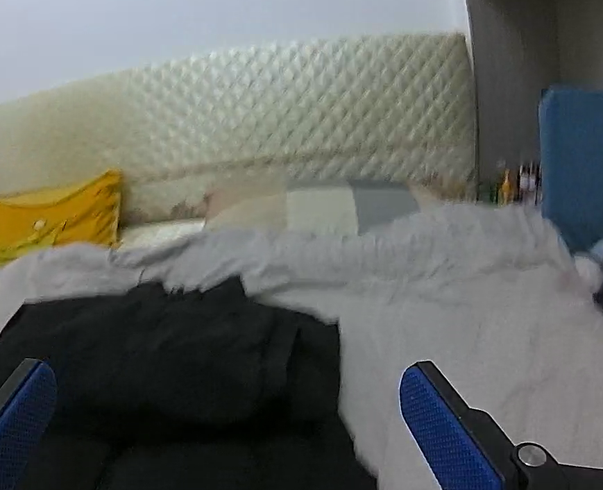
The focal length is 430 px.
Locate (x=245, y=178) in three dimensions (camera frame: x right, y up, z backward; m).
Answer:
(-0.174, 0.210, -1.323)

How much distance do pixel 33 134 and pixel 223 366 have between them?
4.166 ft

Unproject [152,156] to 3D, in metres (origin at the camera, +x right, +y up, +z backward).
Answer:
(-0.474, 0.287, -1.296)

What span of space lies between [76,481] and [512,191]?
138.7 centimetres

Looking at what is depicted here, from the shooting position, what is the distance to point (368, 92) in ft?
4.09

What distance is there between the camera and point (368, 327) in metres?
0.69

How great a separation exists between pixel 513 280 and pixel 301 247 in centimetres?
44.7

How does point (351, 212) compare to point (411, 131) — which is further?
point (411, 131)

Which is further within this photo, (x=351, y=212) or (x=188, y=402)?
(x=351, y=212)

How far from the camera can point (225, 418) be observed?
1.393 feet

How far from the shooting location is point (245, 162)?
51.52 inches

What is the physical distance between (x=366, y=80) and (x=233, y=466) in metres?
1.14

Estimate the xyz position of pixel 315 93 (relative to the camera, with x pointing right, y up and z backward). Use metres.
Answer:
(0.053, 0.458, -1.247)

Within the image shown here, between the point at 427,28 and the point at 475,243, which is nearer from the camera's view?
the point at 475,243

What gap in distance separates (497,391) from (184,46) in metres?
1.29

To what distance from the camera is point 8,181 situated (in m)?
1.29

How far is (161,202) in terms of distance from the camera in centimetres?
133.9

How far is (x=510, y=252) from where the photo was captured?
85.1 centimetres

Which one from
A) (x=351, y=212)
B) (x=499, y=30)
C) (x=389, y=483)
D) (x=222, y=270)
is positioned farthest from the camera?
(x=499, y=30)

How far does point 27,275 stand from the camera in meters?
0.83

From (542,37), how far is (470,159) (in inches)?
21.48

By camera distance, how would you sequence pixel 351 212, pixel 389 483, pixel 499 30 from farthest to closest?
pixel 499 30 → pixel 351 212 → pixel 389 483

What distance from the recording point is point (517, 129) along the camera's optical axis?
1.32 metres
